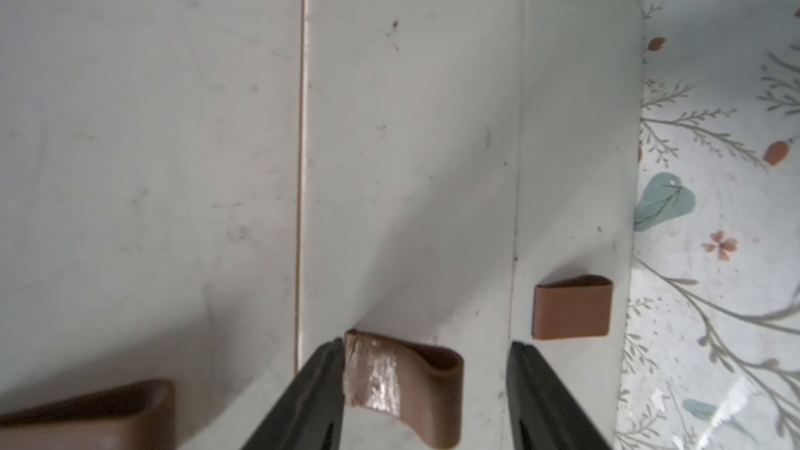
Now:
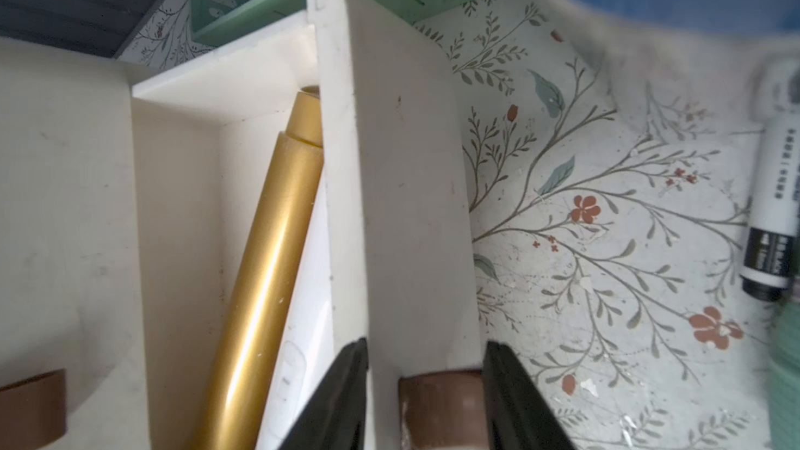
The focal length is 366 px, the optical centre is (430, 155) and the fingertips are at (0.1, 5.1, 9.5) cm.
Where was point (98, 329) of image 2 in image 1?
[231, 322]
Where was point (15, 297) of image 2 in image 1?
[113, 259]
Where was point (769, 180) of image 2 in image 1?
out of view
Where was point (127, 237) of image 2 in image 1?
[281, 181]
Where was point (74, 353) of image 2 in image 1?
[197, 354]
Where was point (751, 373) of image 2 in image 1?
out of view
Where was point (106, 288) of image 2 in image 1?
[247, 261]
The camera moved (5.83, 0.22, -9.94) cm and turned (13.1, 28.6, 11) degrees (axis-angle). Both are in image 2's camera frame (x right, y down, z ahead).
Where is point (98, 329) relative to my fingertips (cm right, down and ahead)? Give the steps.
Same point in image 1: (231, 322)
Lens distortion: small
Corrected for the turn = (231, 322) rotated by (-13.1, -28.6, -11) degrees = (-153, 708)
Parallax in y = 708 − 329 = 379 px
Pixels from centre = 708 − 155 = 553 px
Depth = (focal length × move down − pixels from centre × move ahead) ÷ parallax = (366 × 0.22 − 553 × (-9.94)) ÷ 379 = (80.52 − (-5496.82)) ÷ 379 = 5577.34 ÷ 379 = 14.7 cm
Right of the camera ≈ -13.4 cm
Down from the camera ≈ 6.6 cm
From the fingertips = (right, down, depth) − fingertips = (-13.4, 6.6, 14.7) − (0.1, 5.1, 9.5) = (-13.5, 1.5, 5.2) cm
Would closing now pinch that exact spot? no
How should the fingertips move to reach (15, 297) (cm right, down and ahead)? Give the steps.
Same point in image 1: (113, 259)
Lens distortion: small
Corrected for the turn = (113, 259) rotated by (-13.1, -28.6, -11) degrees = (-661, 777)
Parallax in x = -661 − 15 = -676 px
Pixels from centre = -661 − 430 = -1091 px
Depth = (focal length × move right − pixels from centre × move ahead) ÷ parallax = (366 × 5.83 − (-1091) × (-9.94)) ÷ (-676) = (2133.78 − 10844.54) ÷ (-676) = -8710.76 ÷ (-676) = 12.9 cm
Right of the camera ≈ -14.7 cm
Down from the camera ≈ 4.7 cm
From the fingertips = (right, down, depth) − fingertips = (-14.7, 4.7, 12.9) − (0.1, 5.1, 9.5) = (-14.8, -0.4, 3.4) cm
Would closing now pinch that exact spot? no
